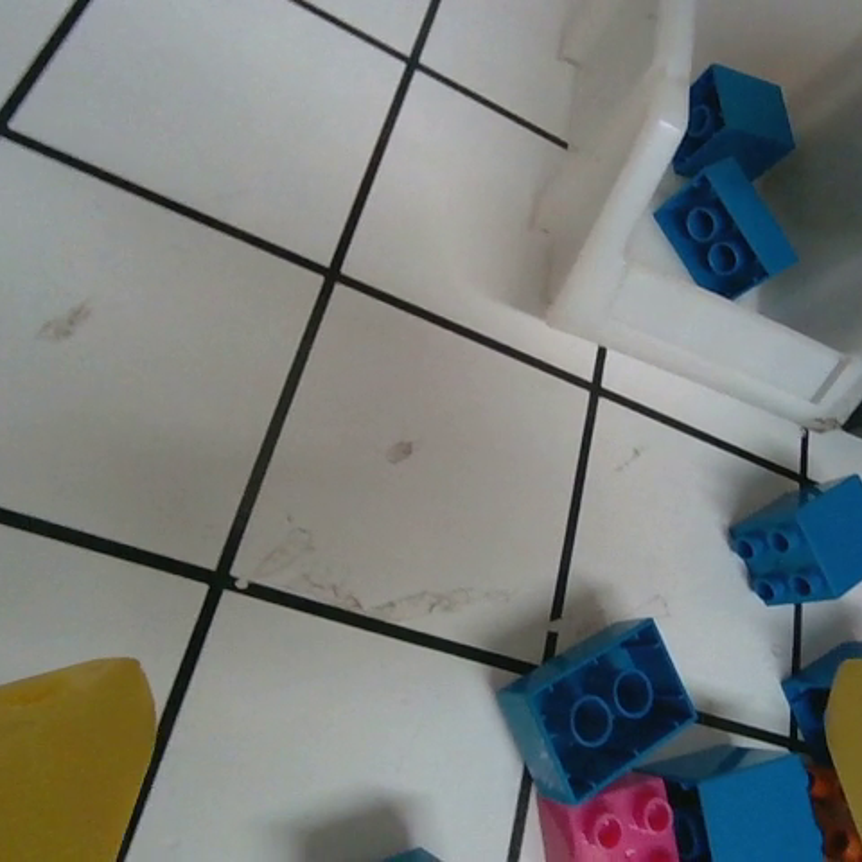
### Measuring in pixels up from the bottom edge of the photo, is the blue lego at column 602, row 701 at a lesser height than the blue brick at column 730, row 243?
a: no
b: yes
b

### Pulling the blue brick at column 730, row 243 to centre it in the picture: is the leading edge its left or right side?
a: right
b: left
b

